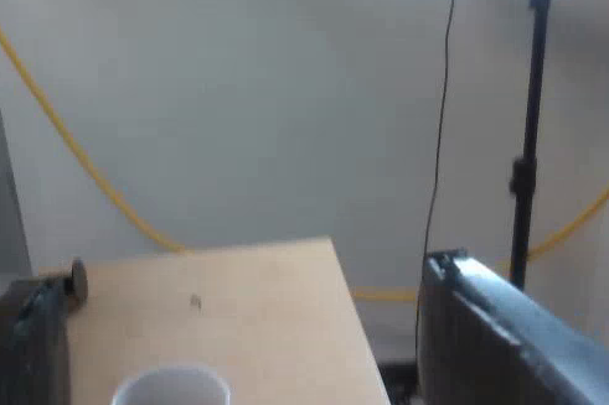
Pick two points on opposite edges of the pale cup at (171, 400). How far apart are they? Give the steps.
Actual size ≈ 8.2 cm
Edge pixels: (112, 400), (231, 400)
Size in pixels = 231 − 112 = 119 px
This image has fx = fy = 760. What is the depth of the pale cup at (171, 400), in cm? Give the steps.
Depth = focal length × actual size ÷ size in pixels = 760 × 8.2 ÷ 119 = 52.4 cm
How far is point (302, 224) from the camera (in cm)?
143.1
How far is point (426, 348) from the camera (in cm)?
11.3
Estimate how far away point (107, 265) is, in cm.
86.1
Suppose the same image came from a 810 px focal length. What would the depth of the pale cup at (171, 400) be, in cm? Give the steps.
Depth = focal length × actual size ÷ size in pixels = 810 × 8.2 ÷ 119 = 55.8 cm
